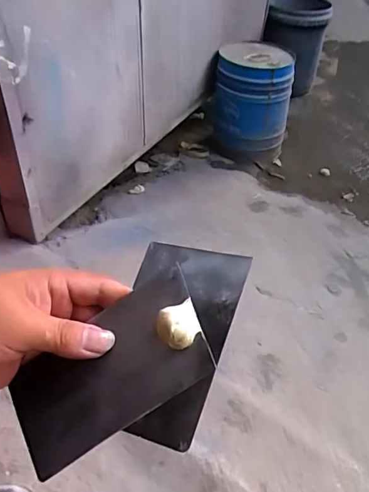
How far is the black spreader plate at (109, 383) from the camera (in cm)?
28.9
